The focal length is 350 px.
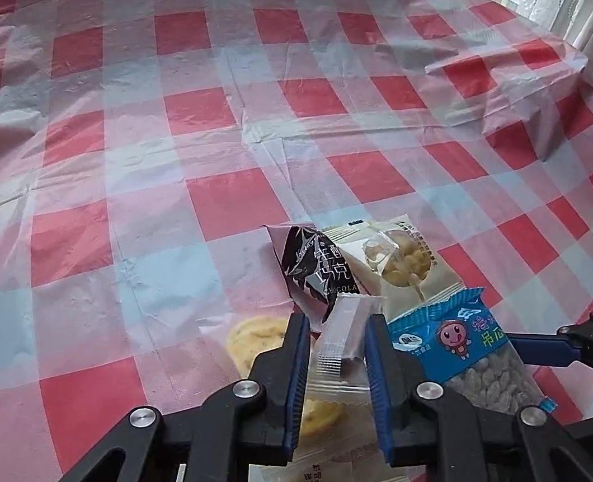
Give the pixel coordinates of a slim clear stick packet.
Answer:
[343, 335]

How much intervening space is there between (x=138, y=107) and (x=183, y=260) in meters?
0.166

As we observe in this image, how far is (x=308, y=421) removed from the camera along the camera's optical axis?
0.405 ft

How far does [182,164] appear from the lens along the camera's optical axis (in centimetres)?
23.7

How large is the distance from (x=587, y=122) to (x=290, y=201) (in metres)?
0.403

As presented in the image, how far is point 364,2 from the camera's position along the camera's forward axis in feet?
1.261

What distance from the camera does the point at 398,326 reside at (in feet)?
0.550

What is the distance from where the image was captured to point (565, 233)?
0.280 m

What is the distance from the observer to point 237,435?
0.066 meters

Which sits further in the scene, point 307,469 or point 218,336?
point 218,336

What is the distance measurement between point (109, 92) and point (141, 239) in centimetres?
17.2

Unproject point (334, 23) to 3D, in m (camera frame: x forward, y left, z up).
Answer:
(0.364, -0.040, 0.268)

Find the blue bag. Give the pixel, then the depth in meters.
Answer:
(457, 346), 0.159 meters

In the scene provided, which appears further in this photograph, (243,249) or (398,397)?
(243,249)

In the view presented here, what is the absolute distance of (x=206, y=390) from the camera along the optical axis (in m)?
0.147

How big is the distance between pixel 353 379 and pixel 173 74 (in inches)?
11.94

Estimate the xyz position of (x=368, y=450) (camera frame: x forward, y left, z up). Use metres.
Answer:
(0.125, -0.028, -0.089)

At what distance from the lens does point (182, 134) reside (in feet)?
0.843

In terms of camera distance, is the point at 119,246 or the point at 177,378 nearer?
the point at 177,378
